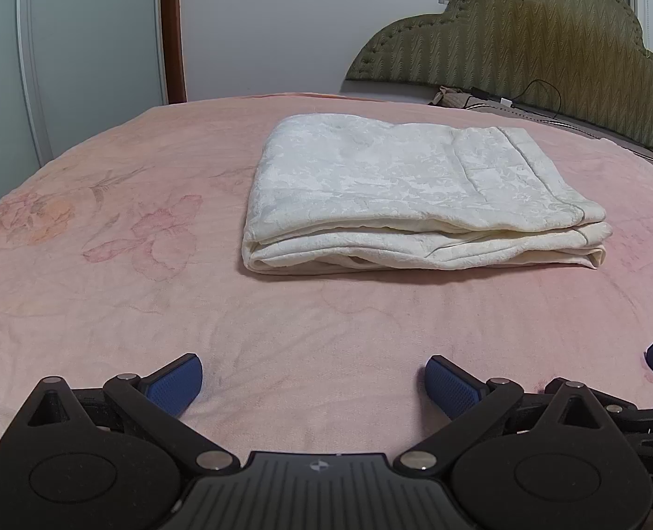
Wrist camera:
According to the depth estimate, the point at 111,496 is 4.2 cm from the camera.
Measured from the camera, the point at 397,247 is 18.8 cm away.
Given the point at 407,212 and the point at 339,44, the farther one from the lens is the point at 339,44.
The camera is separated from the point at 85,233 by 23.0 cm.
